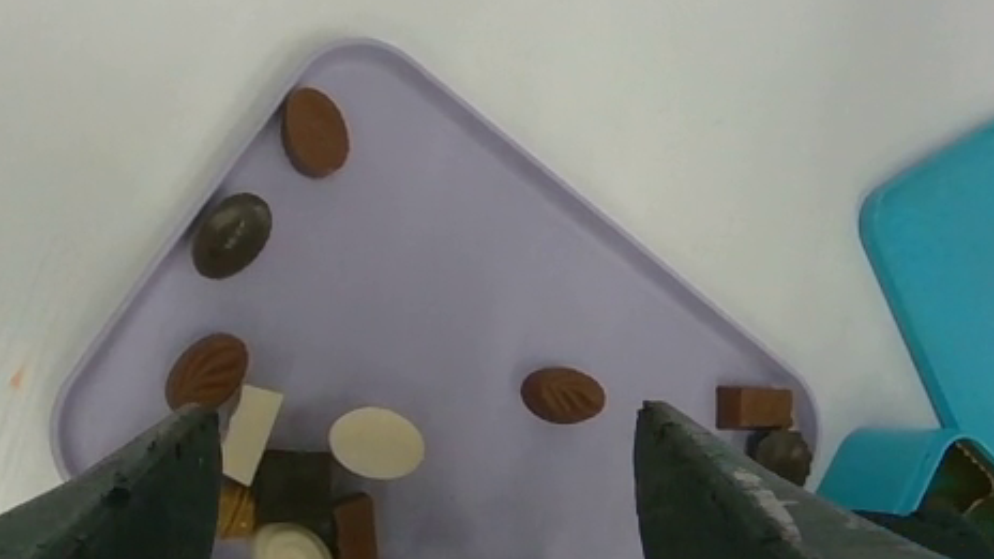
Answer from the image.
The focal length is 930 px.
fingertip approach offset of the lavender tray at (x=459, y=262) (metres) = 0.19
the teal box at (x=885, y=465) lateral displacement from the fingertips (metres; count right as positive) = +0.22
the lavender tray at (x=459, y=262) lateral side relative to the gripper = right
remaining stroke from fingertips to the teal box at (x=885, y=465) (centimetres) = 14
